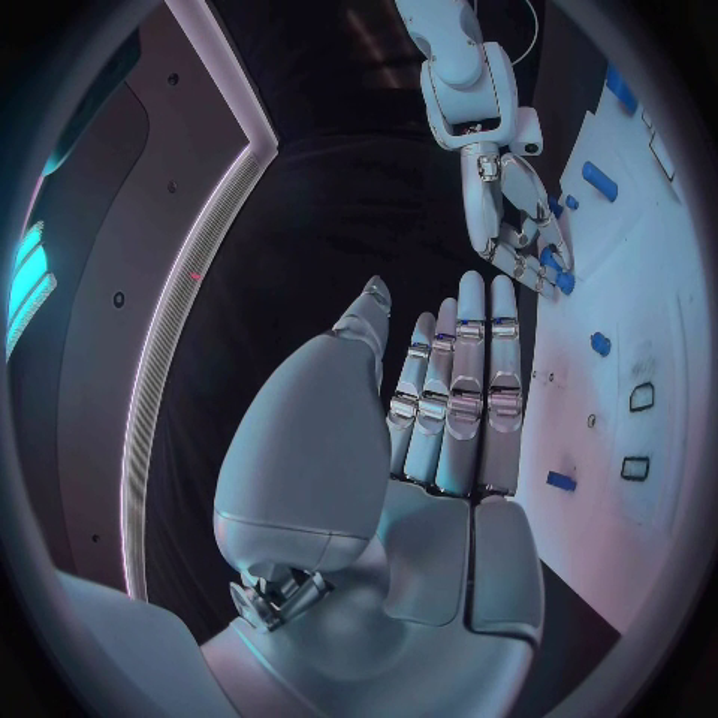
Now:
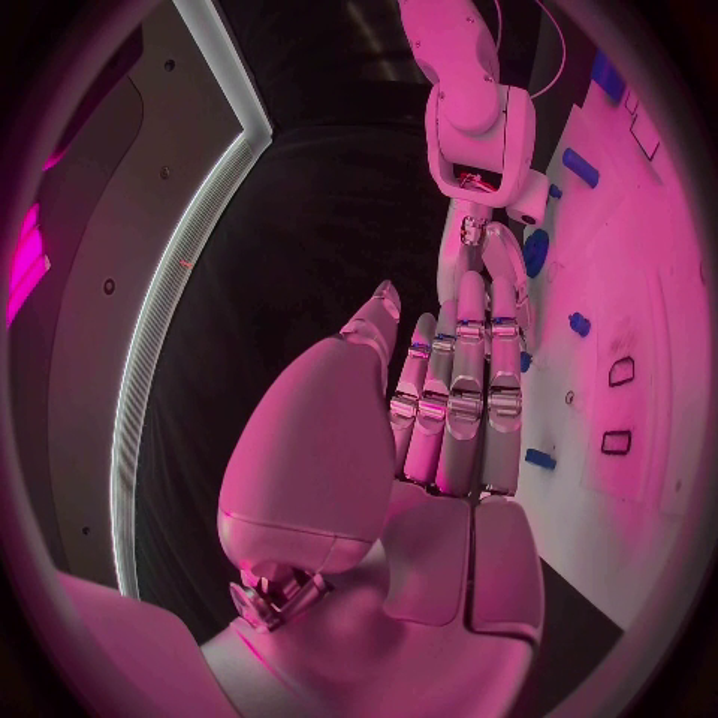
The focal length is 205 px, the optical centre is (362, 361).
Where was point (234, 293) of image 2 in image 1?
[243, 306]
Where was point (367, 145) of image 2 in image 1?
[373, 153]
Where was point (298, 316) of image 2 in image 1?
[308, 328]
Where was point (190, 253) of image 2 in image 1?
[199, 266]
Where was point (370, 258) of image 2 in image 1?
[380, 267]
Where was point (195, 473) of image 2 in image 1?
[206, 484]
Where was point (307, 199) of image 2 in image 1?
[315, 209]
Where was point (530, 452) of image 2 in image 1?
[551, 475]
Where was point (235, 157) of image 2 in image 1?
[242, 169]
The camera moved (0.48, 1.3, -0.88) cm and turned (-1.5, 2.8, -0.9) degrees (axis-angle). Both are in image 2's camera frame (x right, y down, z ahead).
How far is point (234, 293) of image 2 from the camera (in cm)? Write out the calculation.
Match in image 1: (243, 306)
Lens distortion: too large to triangulate
Depth by eye ≈ 77.5 cm
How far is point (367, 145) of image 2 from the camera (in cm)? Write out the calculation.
Match in image 1: (373, 153)
Lens distortion: small
Corrected for the turn = (373, 153) rotated by (1.5, -2.8, 0.9) degrees = (367, 142)
Disparity in y = 142 − 145 = -3 px, too small to triangulate
Depth by eye ≈ 77.1 cm
